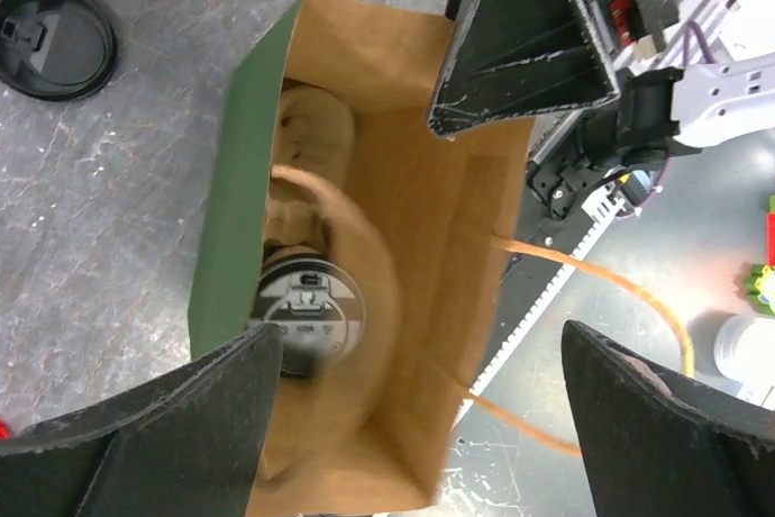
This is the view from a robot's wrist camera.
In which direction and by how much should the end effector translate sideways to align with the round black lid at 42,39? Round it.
It comes to 29 cm to the left.

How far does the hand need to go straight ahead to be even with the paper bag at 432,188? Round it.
The paper bag at 432,188: 14 cm.

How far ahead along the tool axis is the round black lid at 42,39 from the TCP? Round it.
Estimated 30 cm.

